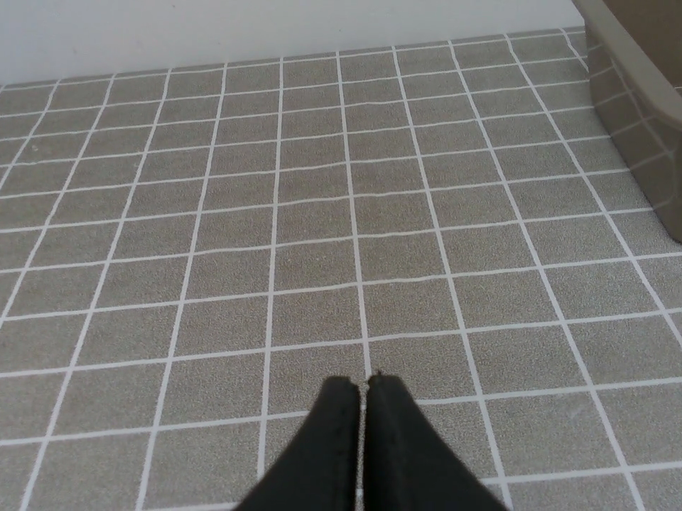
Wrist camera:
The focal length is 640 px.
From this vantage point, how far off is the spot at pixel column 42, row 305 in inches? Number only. 13
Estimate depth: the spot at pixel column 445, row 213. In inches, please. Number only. 14
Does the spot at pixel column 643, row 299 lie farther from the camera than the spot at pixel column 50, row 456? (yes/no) Yes
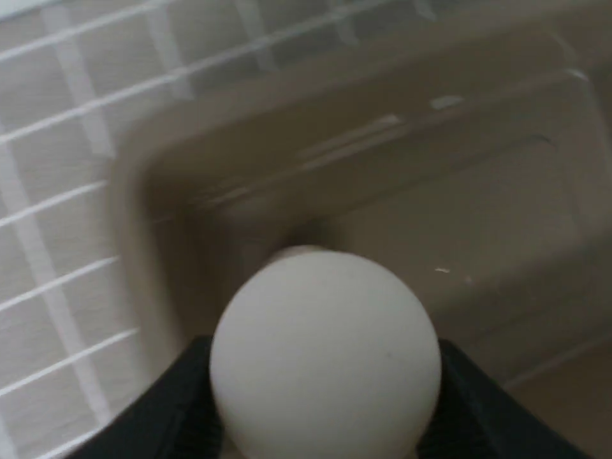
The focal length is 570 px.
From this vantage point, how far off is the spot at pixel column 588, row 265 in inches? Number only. 13
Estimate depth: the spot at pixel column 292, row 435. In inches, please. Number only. 4
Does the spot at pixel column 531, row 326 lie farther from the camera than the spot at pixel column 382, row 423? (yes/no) Yes
